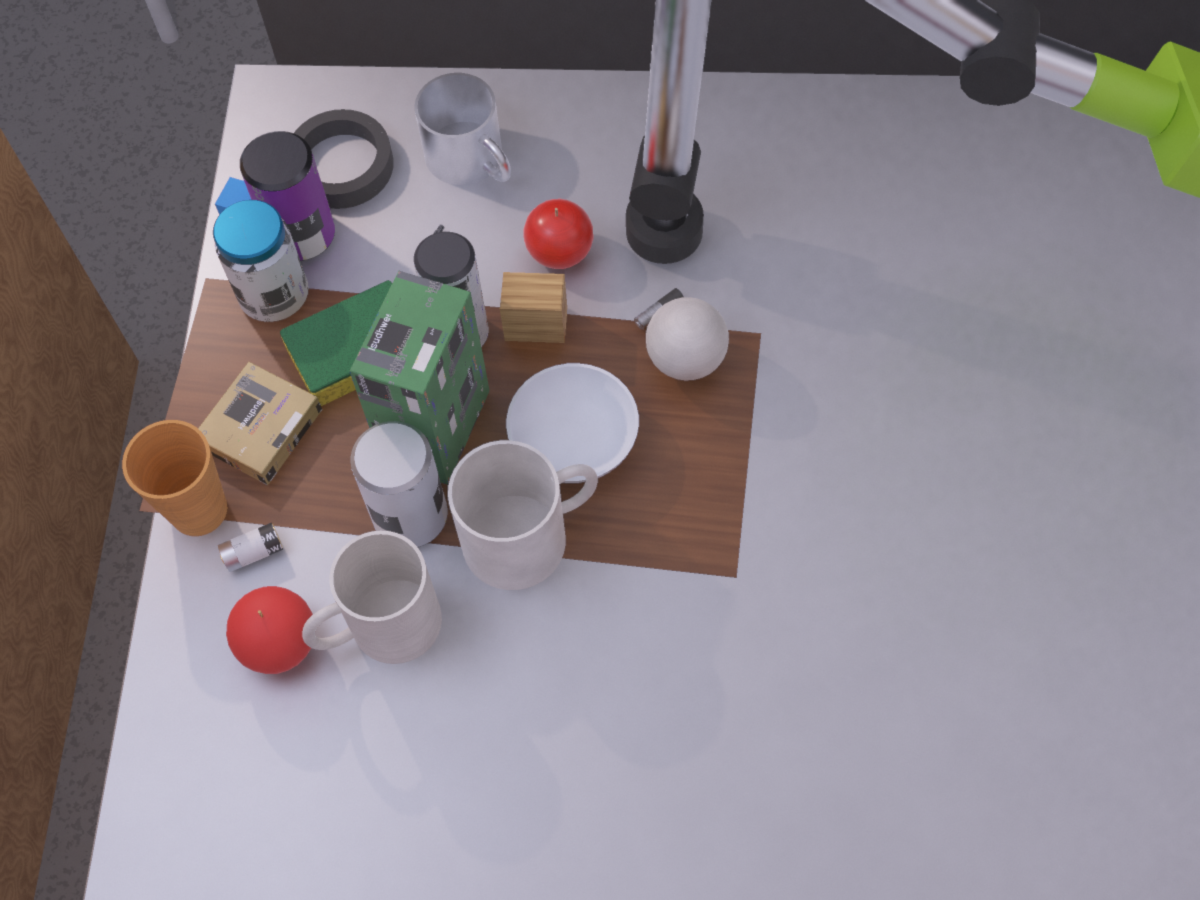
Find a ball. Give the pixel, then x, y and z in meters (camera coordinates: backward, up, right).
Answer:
(687, 338), at (-1.376, 0.098, 0.077)

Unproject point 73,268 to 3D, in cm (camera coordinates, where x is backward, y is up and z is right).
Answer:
(-197.0, 22.7, -66.0)

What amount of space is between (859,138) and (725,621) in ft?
1.72

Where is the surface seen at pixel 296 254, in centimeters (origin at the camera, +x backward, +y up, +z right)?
(-143.5, 17.8, -27.7)

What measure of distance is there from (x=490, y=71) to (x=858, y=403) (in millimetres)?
518

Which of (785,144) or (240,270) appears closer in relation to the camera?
(240,270)

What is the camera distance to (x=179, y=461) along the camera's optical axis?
1.36 m

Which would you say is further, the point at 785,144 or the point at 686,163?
the point at 785,144

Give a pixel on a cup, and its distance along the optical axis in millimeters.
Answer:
[173, 469], 1368 millimeters

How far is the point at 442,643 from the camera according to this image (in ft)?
4.37

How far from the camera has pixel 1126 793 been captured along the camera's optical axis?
1261mm

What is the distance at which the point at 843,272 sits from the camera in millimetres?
1483

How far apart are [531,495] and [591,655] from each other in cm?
15.3

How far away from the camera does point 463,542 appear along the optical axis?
4.277ft

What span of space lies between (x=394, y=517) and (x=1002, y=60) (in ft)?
1.96

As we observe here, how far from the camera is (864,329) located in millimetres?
1456

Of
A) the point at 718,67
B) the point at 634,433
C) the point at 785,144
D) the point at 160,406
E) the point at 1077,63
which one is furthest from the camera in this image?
the point at 160,406

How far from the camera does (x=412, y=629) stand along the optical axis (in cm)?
127.2

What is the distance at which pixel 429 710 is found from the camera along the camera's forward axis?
4.288ft
